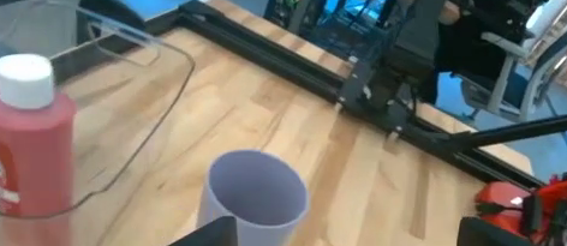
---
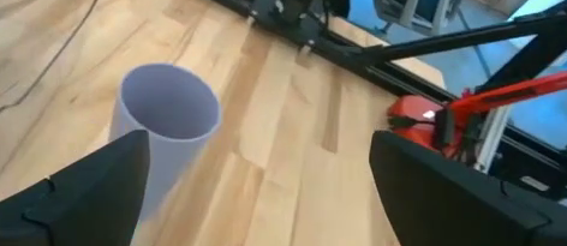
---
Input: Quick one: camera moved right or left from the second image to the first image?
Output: left
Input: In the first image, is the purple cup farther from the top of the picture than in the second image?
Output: yes
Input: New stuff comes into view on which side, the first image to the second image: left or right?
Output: right
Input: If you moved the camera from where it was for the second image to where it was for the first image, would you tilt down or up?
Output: up
